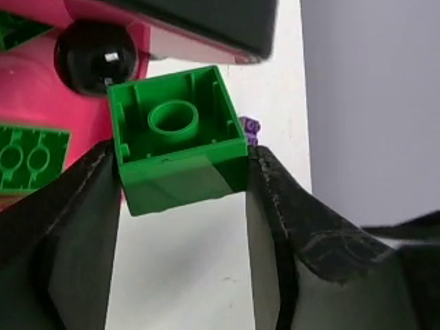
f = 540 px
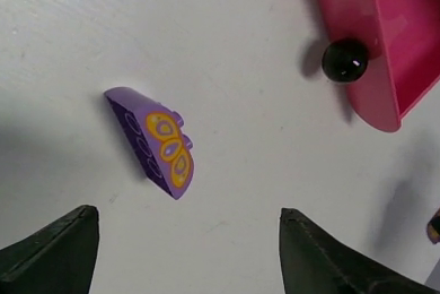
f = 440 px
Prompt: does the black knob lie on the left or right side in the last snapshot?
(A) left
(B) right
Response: B

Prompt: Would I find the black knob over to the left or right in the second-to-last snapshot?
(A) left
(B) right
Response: A

